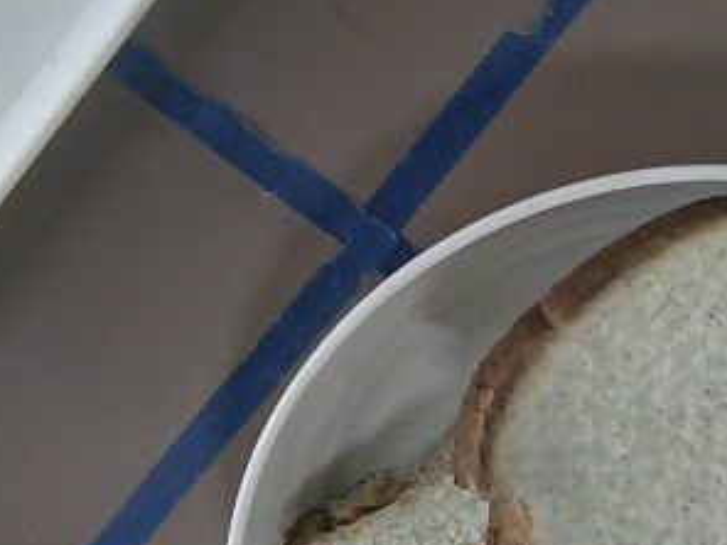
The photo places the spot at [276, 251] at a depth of 254 millimetres.
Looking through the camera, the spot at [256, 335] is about 261 millimetres away.
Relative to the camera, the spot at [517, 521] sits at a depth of 228 millimetres.
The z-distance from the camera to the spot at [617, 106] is 244 millimetres.
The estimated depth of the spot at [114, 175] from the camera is 248 millimetres.
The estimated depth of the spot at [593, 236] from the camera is 247 millimetres.
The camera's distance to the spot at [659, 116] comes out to 244 millimetres.
